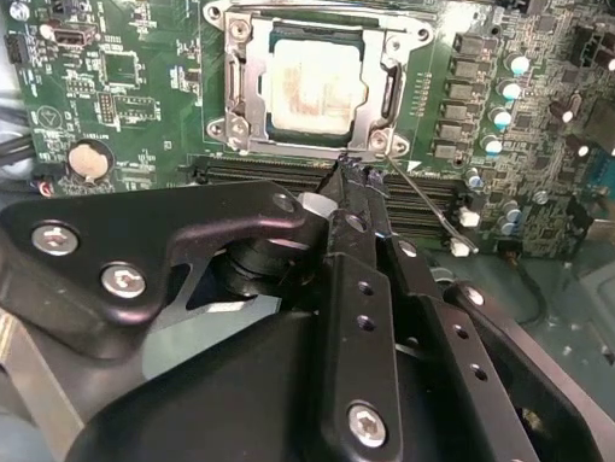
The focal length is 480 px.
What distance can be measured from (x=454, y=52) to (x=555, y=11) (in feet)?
0.150

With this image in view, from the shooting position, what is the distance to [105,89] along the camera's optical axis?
232 mm

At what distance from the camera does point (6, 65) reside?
241mm

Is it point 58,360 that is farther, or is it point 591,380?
point 591,380

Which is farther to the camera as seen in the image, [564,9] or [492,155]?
[492,155]

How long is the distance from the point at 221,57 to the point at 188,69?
17 mm

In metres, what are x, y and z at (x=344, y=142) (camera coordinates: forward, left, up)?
(0.238, -0.018, 0.044)

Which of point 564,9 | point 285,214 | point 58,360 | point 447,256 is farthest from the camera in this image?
point 447,256

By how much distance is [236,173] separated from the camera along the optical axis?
253 millimetres

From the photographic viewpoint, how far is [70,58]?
22.4cm

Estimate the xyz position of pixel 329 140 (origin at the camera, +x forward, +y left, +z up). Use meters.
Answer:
(0.238, -0.011, 0.045)

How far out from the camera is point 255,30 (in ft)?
0.680

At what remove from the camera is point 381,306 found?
3.49 inches

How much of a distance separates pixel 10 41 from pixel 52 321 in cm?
20.6

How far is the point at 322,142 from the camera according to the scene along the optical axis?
238mm

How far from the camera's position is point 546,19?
20.4 cm

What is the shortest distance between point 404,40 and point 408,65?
1.4cm

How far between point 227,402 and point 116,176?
0.222 metres

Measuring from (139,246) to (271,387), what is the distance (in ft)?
0.101

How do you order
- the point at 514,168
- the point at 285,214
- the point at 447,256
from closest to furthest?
1. the point at 285,214
2. the point at 514,168
3. the point at 447,256

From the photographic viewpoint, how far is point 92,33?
213 mm

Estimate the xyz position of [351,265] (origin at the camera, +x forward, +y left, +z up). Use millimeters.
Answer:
(96, -9, -7)

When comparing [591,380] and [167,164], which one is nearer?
[591,380]
